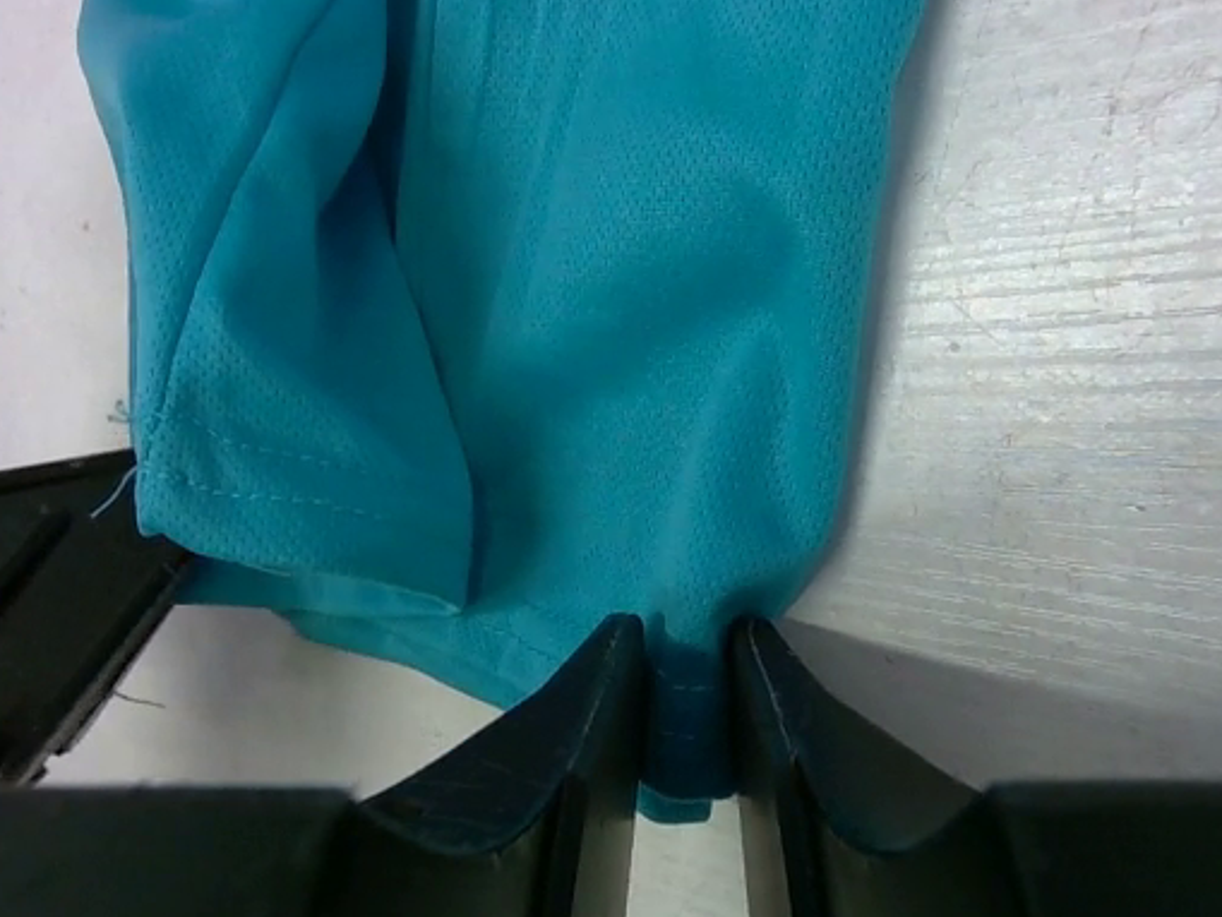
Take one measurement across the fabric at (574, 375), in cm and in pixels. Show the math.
Real size ≈ 10.7 cm
Opposite edges: (133, 375), (855, 375)
Size in the image = 855 - 133 = 722 px
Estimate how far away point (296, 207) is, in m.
0.15
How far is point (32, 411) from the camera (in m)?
0.32
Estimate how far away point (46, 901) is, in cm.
3.1
